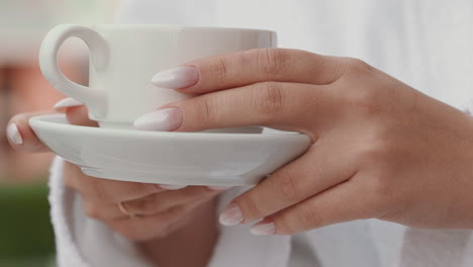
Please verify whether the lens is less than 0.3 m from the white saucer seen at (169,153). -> no
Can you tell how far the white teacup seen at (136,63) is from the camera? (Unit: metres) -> 0.550 m
